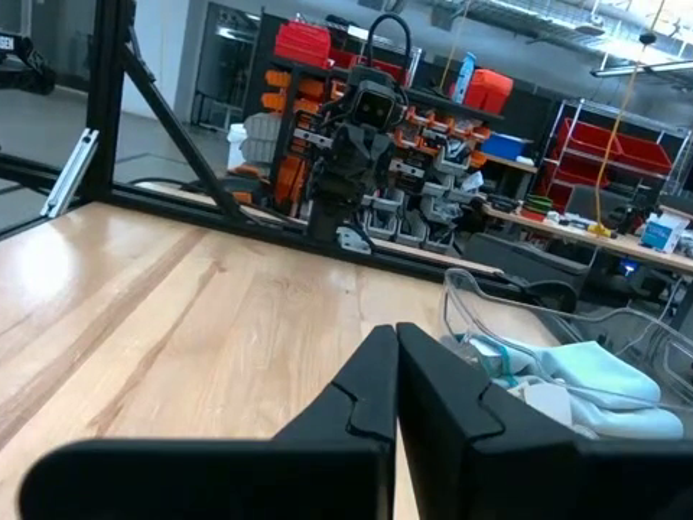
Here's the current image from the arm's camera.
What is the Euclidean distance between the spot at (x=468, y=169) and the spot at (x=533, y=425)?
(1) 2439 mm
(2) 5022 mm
(1)
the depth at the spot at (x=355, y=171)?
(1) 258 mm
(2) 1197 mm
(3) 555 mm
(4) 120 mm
(3)
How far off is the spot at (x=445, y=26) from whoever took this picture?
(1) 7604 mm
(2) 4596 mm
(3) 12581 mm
(2)
